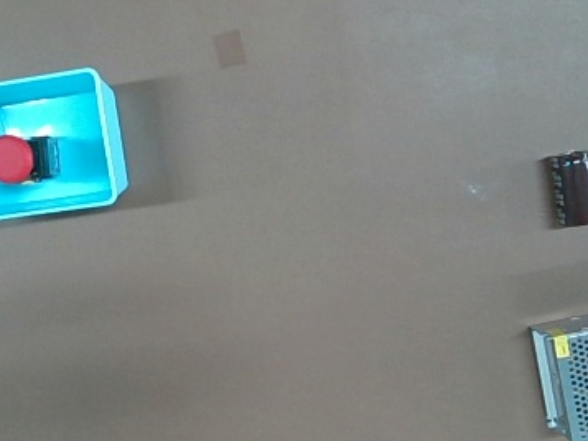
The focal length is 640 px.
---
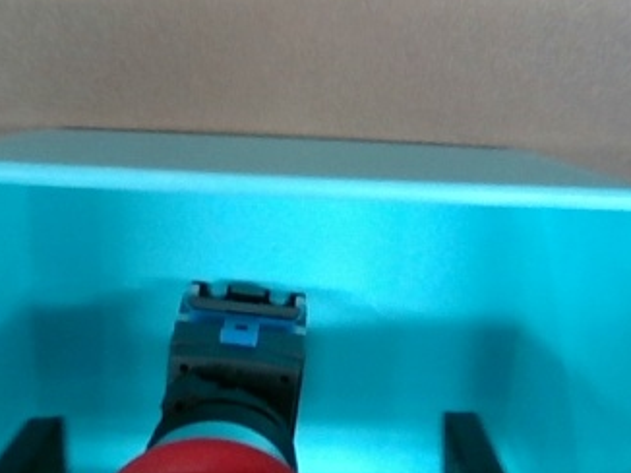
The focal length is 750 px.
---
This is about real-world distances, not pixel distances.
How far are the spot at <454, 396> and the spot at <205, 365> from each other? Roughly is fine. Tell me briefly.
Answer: roughly 80 mm
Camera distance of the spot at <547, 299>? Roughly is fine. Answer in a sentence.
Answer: I'd estimate 180 mm.
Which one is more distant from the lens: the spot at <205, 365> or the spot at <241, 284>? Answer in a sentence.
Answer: The spot at <241, 284> is deeper.
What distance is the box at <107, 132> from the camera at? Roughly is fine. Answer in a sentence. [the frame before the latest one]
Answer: The box at <107, 132> sits about 494 mm away.
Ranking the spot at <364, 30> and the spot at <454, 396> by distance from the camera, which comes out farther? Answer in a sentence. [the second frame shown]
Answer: The spot at <454, 396> lies farther out.
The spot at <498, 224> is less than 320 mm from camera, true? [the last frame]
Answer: Yes
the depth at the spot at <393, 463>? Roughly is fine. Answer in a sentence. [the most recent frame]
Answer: The spot at <393, 463> sits about 211 mm away.
